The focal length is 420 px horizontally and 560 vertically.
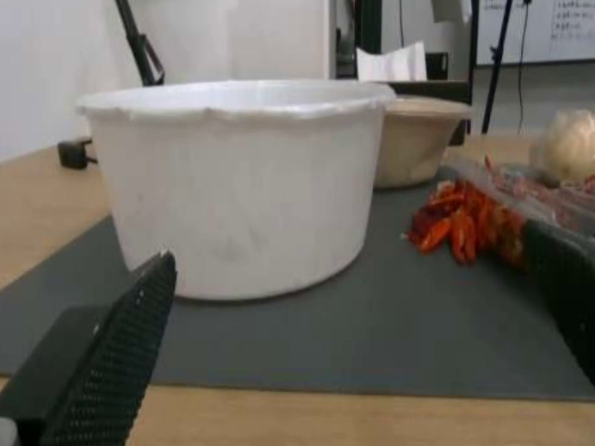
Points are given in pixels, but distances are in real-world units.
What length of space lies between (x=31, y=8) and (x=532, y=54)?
7.733 feet

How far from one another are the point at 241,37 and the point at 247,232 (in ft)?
1.770

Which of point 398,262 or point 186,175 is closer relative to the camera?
point 186,175

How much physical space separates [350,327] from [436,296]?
2.46 inches

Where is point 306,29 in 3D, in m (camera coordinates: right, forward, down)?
(0.016, 0.703, -0.244)

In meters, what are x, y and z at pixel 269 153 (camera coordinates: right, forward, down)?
(-0.015, 0.226, -0.028)

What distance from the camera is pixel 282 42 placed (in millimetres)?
709

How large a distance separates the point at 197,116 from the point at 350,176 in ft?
0.323

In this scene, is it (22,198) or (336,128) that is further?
(22,198)

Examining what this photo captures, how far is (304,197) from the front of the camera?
24.3 centimetres

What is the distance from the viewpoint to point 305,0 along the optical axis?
690 mm

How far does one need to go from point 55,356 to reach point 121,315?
0.014 m

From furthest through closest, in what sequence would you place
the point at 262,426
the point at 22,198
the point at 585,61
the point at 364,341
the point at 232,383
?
the point at 585,61, the point at 22,198, the point at 364,341, the point at 232,383, the point at 262,426

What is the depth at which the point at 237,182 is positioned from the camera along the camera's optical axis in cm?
22.9

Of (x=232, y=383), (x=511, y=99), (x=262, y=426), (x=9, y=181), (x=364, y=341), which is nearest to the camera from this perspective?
(x=262, y=426)

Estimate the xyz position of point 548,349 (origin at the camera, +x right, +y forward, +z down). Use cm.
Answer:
(12.8, 21.0, 4.9)

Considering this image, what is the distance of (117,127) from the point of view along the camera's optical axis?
0.235m

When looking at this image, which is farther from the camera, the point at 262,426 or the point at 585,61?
the point at 585,61

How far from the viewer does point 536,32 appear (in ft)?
7.300

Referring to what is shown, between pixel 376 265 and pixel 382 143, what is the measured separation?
0.492ft

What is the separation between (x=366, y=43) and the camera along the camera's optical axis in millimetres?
869

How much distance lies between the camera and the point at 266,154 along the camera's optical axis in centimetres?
22.6

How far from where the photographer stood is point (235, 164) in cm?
22.4
